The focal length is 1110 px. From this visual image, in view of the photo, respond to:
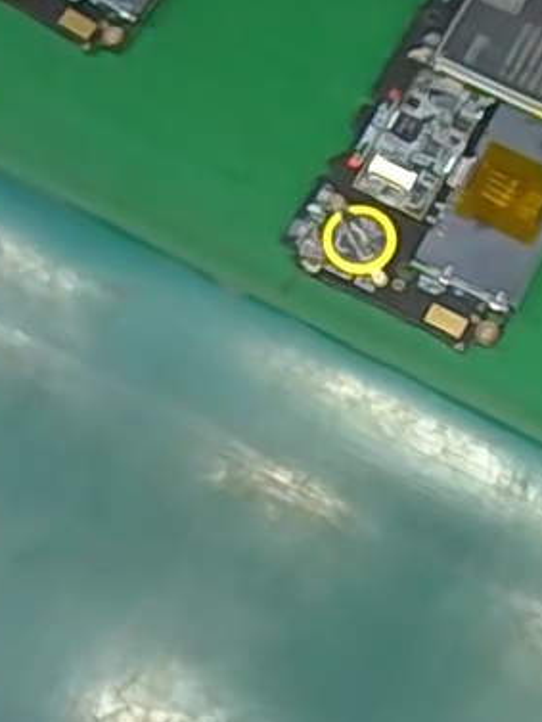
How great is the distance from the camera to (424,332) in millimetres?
311

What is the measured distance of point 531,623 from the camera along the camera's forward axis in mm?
280

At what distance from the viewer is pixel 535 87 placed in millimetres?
332

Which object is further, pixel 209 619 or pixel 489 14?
pixel 489 14

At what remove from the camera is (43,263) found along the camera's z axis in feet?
1.017

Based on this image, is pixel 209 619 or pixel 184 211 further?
pixel 184 211

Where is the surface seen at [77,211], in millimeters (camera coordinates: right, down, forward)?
(-54, -42, 315)

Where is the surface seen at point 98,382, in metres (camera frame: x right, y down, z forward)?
(-0.046, 0.006, 0.299)

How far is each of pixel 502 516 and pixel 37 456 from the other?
0.404 ft

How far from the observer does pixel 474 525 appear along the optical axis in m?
0.285

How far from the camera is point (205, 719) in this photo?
28.2cm

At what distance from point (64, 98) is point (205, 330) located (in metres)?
0.090

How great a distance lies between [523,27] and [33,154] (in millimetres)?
150

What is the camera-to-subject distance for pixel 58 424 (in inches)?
11.70

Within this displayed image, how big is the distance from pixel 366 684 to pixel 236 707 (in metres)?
0.034

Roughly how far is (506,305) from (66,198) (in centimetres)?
12.7

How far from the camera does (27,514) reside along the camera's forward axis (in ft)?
0.958

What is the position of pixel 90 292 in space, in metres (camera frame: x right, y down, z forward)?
(-0.049, -0.019, 0.306)

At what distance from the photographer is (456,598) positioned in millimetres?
282

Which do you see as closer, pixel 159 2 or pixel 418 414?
pixel 418 414

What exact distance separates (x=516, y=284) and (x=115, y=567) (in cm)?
13.4
